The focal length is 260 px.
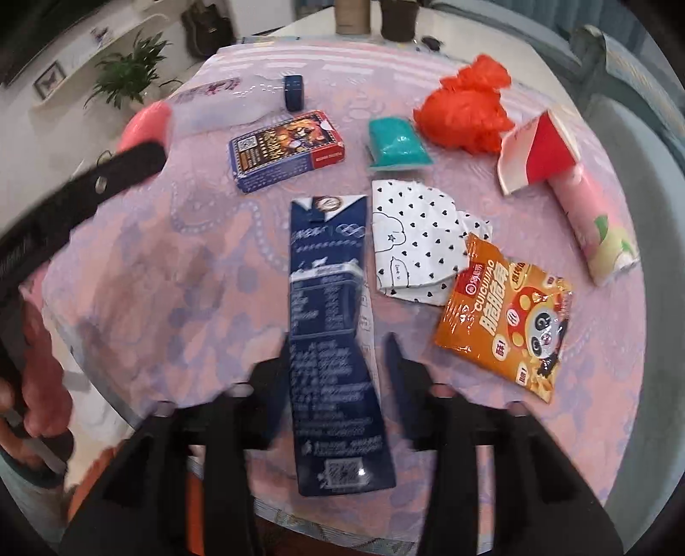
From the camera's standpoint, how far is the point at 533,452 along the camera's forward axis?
0.149 ft

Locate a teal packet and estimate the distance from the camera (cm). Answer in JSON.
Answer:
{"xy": [396, 141], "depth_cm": 17.7}

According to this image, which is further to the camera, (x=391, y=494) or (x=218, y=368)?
(x=218, y=368)

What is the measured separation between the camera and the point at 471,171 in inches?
7.72

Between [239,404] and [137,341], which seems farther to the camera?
[137,341]

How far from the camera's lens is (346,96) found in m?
0.243

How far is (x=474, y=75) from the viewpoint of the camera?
168 millimetres

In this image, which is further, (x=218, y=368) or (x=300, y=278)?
(x=218, y=368)

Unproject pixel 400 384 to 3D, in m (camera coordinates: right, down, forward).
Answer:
(0.021, 0.038, 0.087)

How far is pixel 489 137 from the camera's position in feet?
0.557

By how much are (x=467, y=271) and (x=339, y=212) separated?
8.6 centimetres

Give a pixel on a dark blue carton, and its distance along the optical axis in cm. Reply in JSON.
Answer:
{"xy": [328, 257], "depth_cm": 10.6}

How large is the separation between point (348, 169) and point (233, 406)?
18.6 cm

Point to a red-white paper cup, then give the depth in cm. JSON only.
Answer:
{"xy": [537, 152], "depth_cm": 14.4}

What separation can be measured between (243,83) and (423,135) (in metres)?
0.186

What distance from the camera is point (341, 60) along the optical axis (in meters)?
0.285

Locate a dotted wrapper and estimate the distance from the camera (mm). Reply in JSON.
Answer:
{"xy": [411, 240], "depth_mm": 159}

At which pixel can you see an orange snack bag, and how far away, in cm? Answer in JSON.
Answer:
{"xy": [510, 317], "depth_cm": 14.0}

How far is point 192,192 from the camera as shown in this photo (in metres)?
0.200

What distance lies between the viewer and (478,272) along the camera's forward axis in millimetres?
145

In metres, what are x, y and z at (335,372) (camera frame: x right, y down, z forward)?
(-0.002, 0.033, 0.088)

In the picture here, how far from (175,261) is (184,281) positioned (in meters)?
0.021

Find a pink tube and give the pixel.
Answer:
[600, 231]
